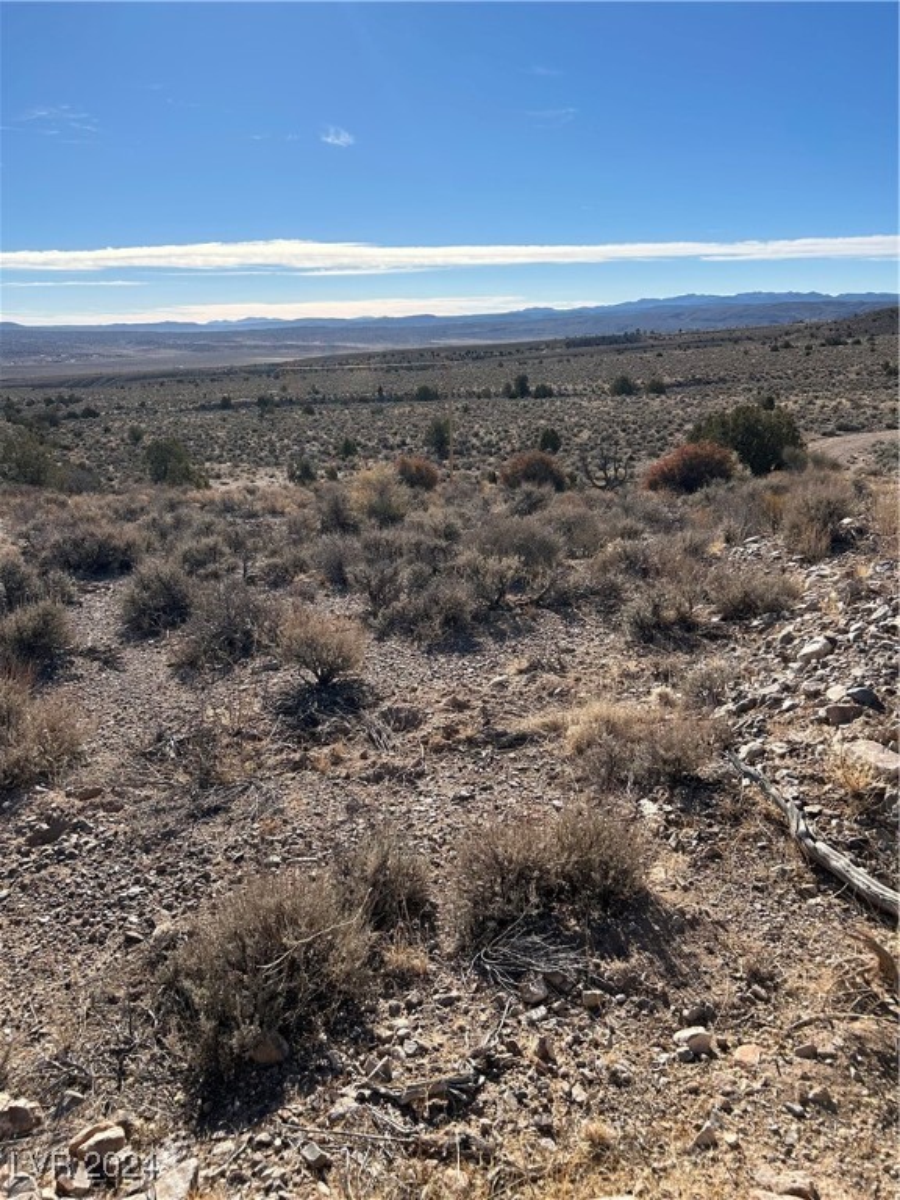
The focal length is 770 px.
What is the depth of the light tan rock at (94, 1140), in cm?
322.7
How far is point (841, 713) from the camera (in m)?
6.062
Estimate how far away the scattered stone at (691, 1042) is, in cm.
359.4
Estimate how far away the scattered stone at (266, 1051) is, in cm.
359.6
